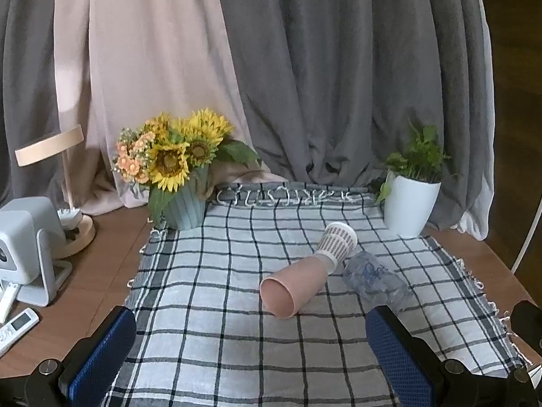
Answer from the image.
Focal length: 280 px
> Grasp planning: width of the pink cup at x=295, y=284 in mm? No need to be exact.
approx. 66 mm
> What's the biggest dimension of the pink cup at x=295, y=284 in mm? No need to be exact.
approx. 121 mm
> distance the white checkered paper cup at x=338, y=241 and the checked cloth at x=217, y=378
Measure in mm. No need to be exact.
approx. 332 mm
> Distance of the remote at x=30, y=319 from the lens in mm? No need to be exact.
approx. 389 mm
